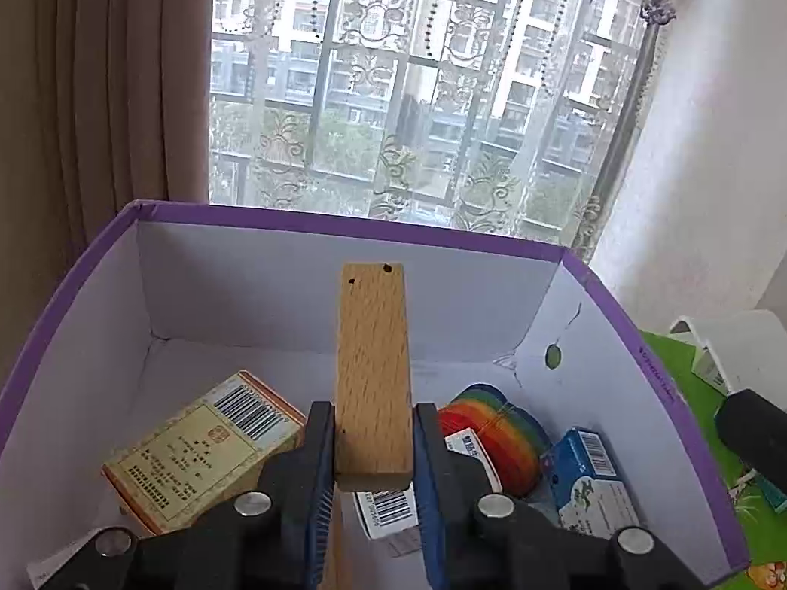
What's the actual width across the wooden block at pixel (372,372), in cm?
About 1.9 cm.
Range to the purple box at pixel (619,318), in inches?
Roughly 9.7 in from the viewpoint.
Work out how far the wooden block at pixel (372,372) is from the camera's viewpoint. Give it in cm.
Its depth is about 12.0 cm.
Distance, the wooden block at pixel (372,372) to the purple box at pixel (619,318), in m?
~0.195 m
